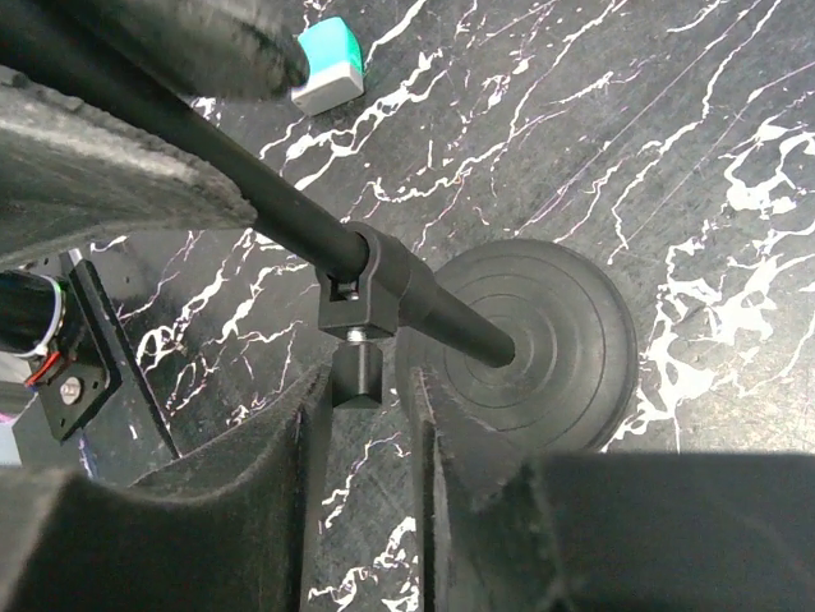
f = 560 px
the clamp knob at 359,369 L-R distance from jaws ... Left 0.1 centimetres
